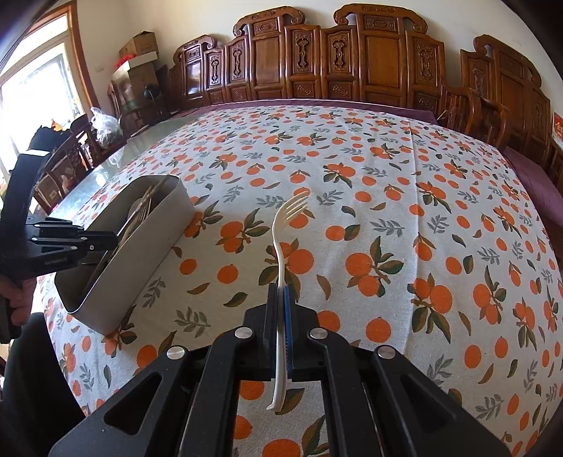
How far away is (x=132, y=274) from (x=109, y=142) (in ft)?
6.251

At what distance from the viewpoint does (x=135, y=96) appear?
128.5cm

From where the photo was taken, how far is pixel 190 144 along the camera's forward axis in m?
0.478

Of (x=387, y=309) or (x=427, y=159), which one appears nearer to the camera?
(x=387, y=309)

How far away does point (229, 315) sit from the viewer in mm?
173

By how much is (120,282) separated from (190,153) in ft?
1.171

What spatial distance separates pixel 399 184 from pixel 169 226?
11.77 inches

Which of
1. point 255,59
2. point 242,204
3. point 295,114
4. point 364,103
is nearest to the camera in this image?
point 242,204

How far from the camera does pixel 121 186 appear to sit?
40.4cm

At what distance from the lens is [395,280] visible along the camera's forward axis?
0.559 feet

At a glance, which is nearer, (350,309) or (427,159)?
(350,309)

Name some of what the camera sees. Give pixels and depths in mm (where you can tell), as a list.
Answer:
- counter (387, 183): 262 mm
- white plastic fork (280, 221)

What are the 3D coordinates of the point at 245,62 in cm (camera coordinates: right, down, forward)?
(-23.9, -119.1, 110.4)

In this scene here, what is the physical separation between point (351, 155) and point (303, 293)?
251 millimetres

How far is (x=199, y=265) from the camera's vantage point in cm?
21.4

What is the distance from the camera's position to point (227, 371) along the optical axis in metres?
0.058

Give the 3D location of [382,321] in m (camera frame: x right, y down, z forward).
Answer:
(0.081, 0.067, 0.149)

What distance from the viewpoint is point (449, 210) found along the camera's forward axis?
0.700 ft
